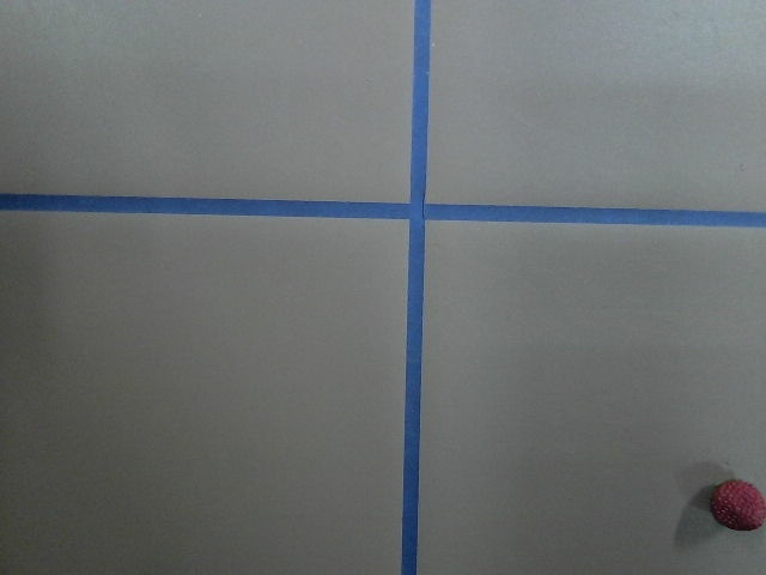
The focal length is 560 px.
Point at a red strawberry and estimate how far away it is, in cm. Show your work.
Location: (737, 506)
Edge pixels: (738, 480), (738, 530)
Apparent size = 530 - 480 = 50 px
Physical size ≈ 2.9 cm
Depth = focal length * physical size / apparent size = 560 * 2.9 / 50 = 32.5 cm
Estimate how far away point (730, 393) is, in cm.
35.7
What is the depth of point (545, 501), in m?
0.36
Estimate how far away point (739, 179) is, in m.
0.35
